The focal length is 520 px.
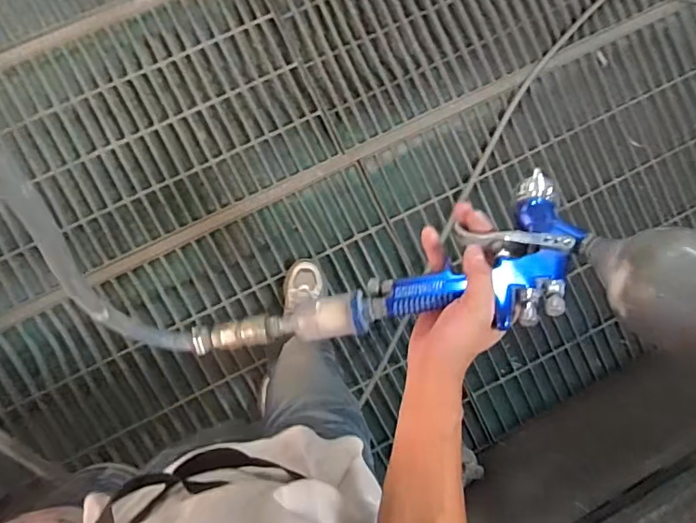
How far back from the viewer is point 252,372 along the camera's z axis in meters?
1.398

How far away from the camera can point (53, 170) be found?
139.3cm

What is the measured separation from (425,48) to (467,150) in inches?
11.44

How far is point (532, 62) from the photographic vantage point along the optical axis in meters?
1.368

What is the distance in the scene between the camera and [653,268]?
0.357m

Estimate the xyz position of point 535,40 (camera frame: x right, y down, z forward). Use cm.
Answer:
(50.5, -58.4, 136.6)

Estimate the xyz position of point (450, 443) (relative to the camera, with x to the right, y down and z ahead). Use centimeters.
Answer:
(8.7, 15.1, 42.4)

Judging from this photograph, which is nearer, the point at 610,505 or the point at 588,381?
the point at 610,505

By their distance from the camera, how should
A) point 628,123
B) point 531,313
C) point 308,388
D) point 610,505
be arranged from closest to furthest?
1. point 531,313
2. point 308,388
3. point 610,505
4. point 628,123

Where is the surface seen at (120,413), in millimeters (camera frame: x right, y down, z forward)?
(-572, 390, 1393)

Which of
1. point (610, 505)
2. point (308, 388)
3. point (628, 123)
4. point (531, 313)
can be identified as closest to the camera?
point (531, 313)

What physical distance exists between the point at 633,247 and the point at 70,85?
140.8 centimetres

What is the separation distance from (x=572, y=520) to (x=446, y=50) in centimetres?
115.9

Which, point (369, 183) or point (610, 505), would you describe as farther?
point (369, 183)

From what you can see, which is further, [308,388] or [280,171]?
[280,171]

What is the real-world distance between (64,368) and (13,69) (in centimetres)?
73.5

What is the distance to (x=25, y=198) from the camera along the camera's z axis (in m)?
1.390

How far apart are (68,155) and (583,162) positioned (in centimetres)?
133.7

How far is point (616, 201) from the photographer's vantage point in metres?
1.394

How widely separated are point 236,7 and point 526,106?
30.95 inches

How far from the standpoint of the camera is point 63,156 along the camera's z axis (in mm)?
1392

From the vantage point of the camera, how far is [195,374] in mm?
1396

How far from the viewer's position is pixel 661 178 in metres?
1.397
